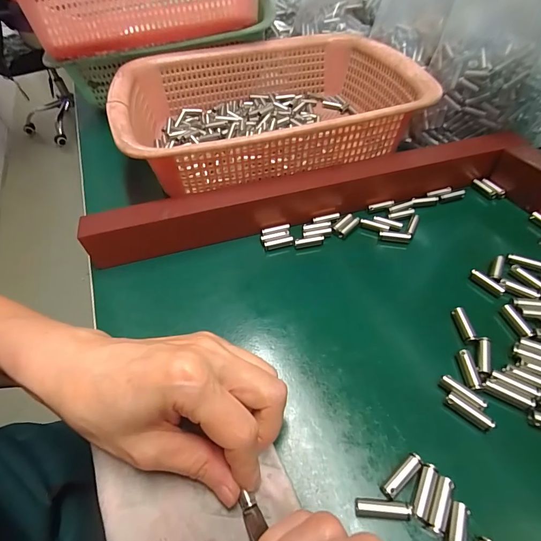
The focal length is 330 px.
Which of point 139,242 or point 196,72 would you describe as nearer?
point 139,242

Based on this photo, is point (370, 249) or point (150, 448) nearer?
point (150, 448)

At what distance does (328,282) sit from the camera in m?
0.533

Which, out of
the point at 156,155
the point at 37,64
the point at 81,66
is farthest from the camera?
the point at 37,64

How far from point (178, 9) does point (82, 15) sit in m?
0.101

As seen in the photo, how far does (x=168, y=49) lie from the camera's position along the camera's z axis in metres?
0.385

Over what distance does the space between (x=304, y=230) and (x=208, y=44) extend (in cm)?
27.6

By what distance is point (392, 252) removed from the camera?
0.500m

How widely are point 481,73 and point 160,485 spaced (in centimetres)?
38.9

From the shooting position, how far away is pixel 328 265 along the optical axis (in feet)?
1.703

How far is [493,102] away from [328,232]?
0.190 metres

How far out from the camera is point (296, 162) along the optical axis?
301mm

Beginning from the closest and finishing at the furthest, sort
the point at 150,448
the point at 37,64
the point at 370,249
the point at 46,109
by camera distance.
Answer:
the point at 150,448
the point at 370,249
the point at 37,64
the point at 46,109

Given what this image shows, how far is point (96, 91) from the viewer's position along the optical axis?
0.426 metres

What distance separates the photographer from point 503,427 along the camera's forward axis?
49.7 cm

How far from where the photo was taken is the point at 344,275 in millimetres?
527

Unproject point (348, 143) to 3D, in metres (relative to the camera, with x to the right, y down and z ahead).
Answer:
(0.071, -0.116, 0.299)

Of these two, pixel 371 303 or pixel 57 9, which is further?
pixel 371 303

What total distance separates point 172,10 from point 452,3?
0.940ft

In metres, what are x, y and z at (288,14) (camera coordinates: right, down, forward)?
(0.028, -0.391, 0.501)

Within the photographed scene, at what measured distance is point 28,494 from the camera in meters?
0.225

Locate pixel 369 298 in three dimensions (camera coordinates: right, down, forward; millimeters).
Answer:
(162, 46, 540)

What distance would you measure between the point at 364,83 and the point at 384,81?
0.044m
